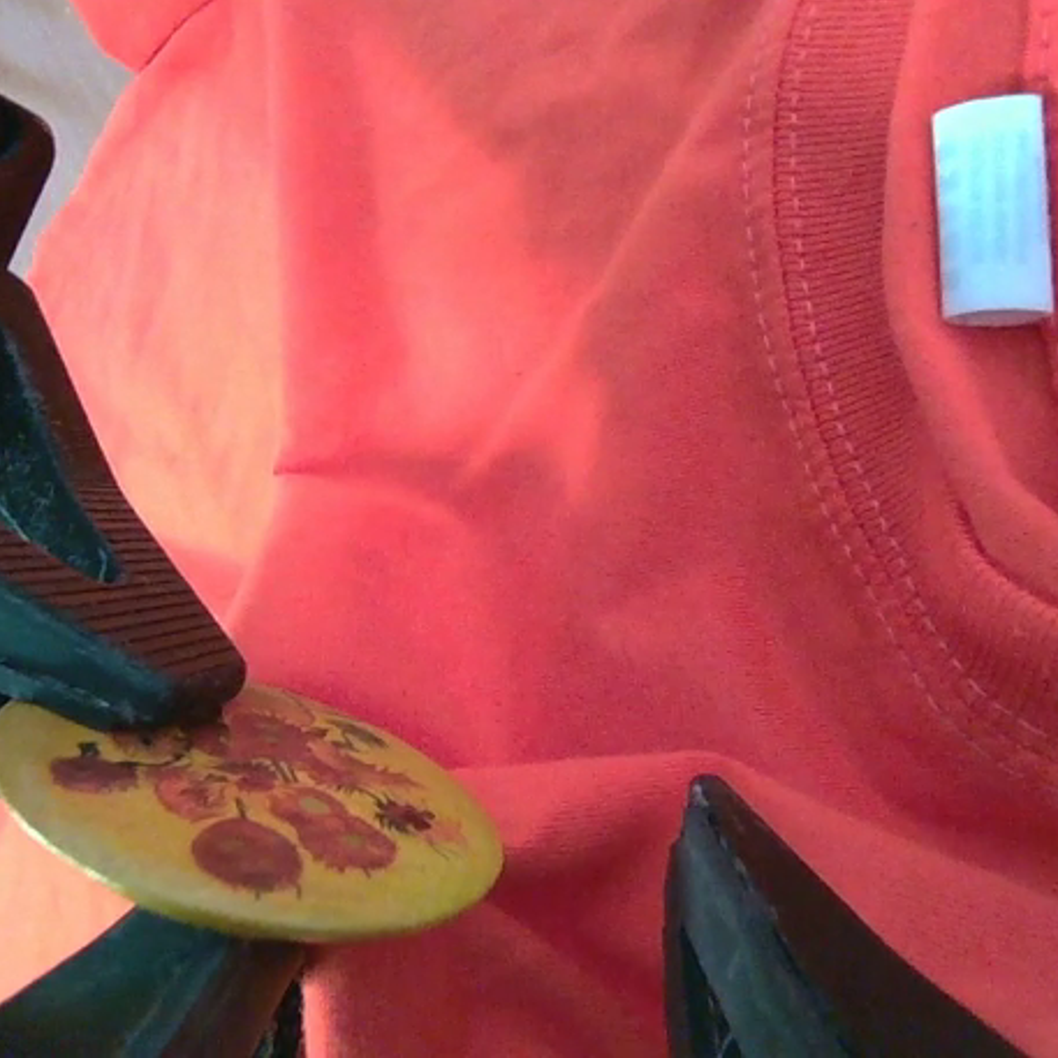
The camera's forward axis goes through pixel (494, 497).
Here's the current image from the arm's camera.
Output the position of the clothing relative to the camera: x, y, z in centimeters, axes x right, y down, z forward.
[0.8, -2.3, 15.4]
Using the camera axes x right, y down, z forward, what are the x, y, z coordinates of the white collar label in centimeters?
[5.8, -3.4, 10.4]
